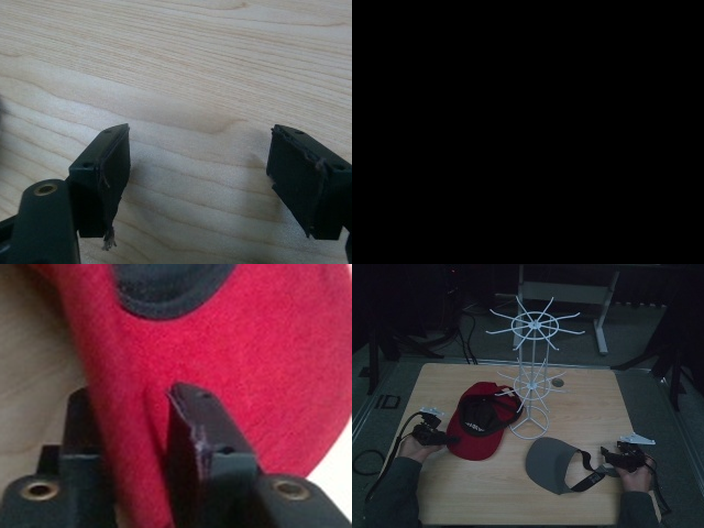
**What is the Euclidean distance between the spot at pixel (x=9, y=324) and the red brim at (x=129, y=470) (millimeters)?**
77

**Say the depth of the spot at pixel (x=182, y=512). Answer in millimeters.**
89

**Estimate the extra distance from the camera to the spot at pixel (x=249, y=364) compared with the red brim at (x=129, y=470). Answer in millimeters.**
93

**Range to the spot at pixel (x=9, y=324) (millimeters)?**
134

**Of the two, the spot at pixel (x=94, y=482) and the spot at pixel (x=184, y=334), which one is farther back?**
spot at pixel (x=184, y=334)

**i need the depth for the spot at pixel (x=279, y=386)
Answer in millimeters.**
180

